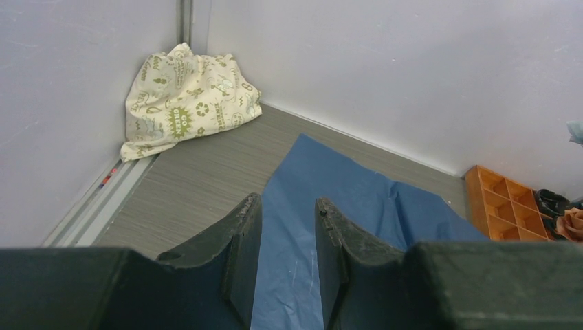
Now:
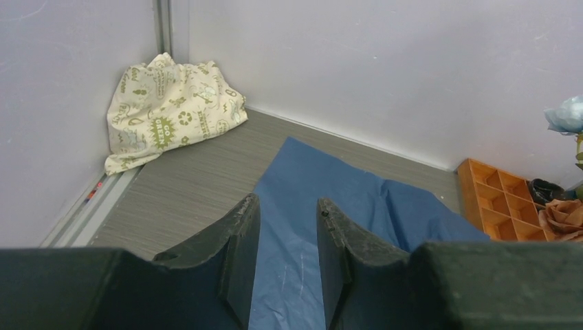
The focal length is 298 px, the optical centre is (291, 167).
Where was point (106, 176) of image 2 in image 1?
[122, 162]
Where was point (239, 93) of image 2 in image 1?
[255, 88]
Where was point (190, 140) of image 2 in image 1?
[205, 131]
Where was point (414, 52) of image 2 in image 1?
[432, 57]
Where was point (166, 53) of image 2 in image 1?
[185, 43]
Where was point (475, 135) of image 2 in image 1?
[486, 142]
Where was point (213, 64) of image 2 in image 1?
[231, 57]
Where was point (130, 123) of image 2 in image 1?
[148, 111]
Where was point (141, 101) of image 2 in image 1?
[161, 90]
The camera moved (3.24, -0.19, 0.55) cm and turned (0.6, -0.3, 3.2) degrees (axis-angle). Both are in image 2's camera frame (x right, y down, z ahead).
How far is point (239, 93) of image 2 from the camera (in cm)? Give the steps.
Same point in image 1: (255, 88)
Lens distortion: small
With the camera's turn undone = (255, 88) rotated by (-0.6, 0.3, -3.2) degrees = (252, 93)
Parallax in x = 252 - 239 = 13 px
Pixels from centre = 252 - 291 = -39 px
Depth = (focal length × move right - pixels from centre × move ahead) / parallax = (298 × 3.24 - (-39) × 0.55) / 13 = (965.52 - (-21.45)) / 13 = 986.97 / 13 = 75.9 cm
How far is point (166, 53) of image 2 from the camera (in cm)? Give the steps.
Same point in image 1: (185, 43)
Lens distortion: small
With the camera's turn undone = (185, 43) rotated by (-0.6, 0.3, -3.2) degrees = (181, 53)
Parallax in x = 181 - 166 = 15 px
Pixels from centre = 181 - 291 = -110 px
Depth = (focal length × move right - pixels from centre × move ahead) / parallax = (298 × 3.24 - (-110) × 0.55) / 15 = (965.52 - (-60.5)) / 15 = 1026.02 / 15 = 68.4 cm
